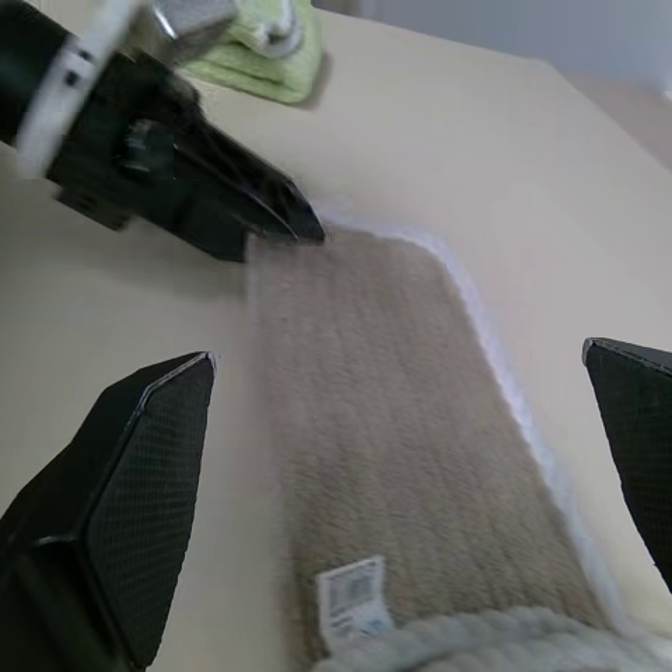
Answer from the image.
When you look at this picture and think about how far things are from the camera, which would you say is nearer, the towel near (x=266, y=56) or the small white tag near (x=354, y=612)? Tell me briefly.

Should be the small white tag.

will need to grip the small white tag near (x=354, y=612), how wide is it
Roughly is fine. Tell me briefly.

Close to 0.02 m.

